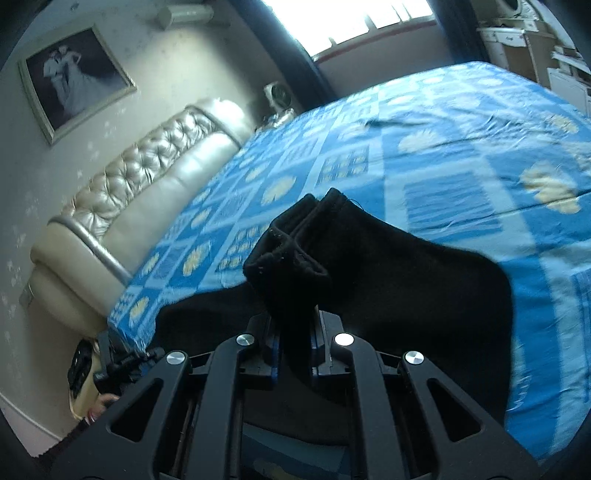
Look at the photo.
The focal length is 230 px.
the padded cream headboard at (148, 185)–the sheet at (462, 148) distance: 142.1 centimetres
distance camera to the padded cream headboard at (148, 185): 108.8 centimetres
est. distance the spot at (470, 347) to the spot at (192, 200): 137.8 centimetres
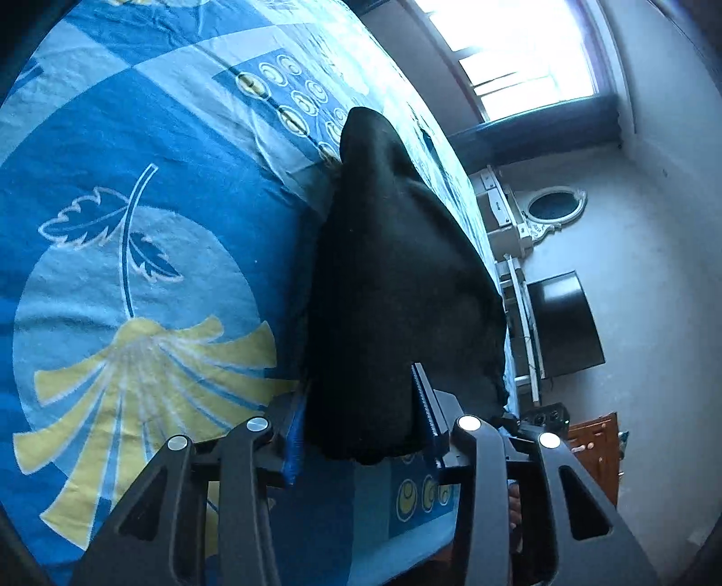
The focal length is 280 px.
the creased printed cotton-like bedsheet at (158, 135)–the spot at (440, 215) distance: 21.8 centimetres
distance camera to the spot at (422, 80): 218.5 centimetres
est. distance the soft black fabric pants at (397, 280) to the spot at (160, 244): 11.0 centimetres
